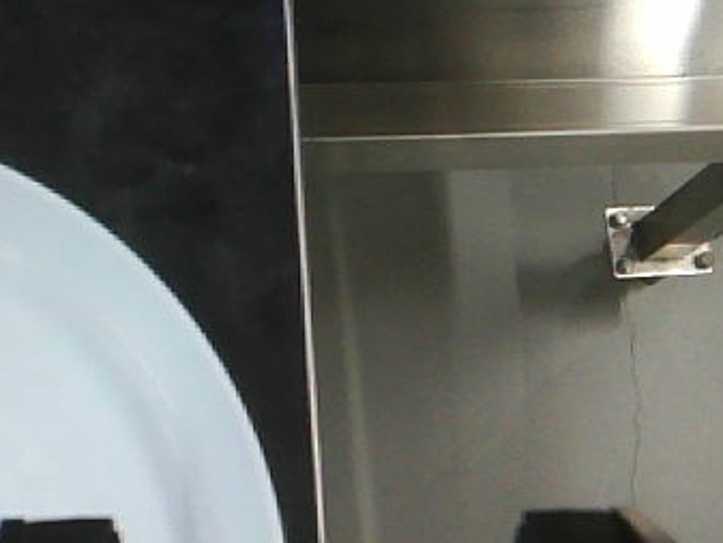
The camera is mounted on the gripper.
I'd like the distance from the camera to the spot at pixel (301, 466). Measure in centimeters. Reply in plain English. I'd estimate 21.0 cm.
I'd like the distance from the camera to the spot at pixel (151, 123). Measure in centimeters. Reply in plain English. I'd estimate 23.2 cm.
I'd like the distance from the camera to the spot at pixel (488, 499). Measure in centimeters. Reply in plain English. I'd estimate 107.1 cm.
